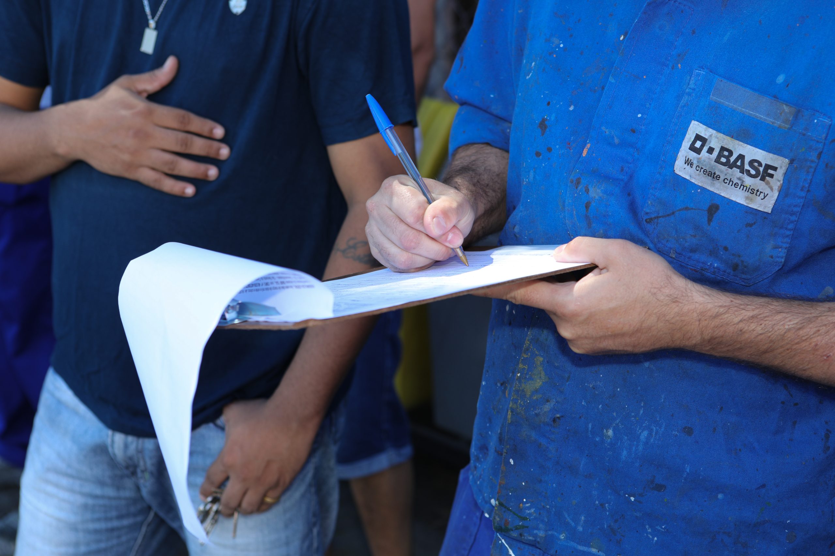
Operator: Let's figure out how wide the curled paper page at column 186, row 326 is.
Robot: 0.184 m
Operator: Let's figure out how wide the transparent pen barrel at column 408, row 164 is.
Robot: 0.009 m
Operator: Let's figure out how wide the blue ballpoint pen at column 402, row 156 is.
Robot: 0.008 m
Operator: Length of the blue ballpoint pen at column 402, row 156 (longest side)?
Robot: 0.159 m
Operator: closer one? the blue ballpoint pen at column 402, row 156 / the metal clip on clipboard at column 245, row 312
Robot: the metal clip on clipboard
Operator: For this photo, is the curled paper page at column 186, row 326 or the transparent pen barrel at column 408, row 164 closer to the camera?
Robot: the curled paper page
